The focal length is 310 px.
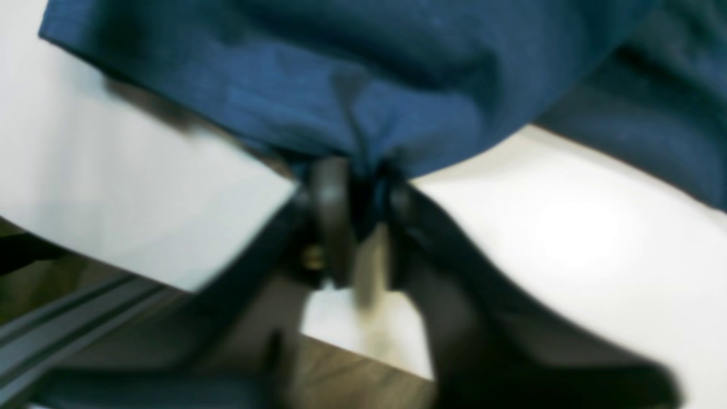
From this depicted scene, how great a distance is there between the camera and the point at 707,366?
0.11 metres

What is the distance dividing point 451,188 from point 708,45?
8.2cm

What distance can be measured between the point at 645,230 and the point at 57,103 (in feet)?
0.72

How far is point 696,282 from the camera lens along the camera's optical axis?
106 millimetres

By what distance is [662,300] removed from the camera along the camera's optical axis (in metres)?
0.11

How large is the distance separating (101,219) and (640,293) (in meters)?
0.21

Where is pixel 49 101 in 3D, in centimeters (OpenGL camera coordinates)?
(-12.3, 4.0, -11.9)

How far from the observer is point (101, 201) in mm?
126

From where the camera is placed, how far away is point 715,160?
9.6 centimetres

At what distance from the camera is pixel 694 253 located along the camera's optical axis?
4.11 inches

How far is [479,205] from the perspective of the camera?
0.11 m

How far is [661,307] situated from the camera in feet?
0.36

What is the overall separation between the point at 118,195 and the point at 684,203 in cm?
20.8

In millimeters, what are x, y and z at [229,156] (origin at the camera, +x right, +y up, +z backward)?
(-50, 18, -117)

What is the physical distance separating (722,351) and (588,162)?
0.09m

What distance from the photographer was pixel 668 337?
0.11 m

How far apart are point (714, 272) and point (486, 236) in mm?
78

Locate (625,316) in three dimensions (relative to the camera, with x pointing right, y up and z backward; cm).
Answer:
(9.4, -4.0, -11.1)
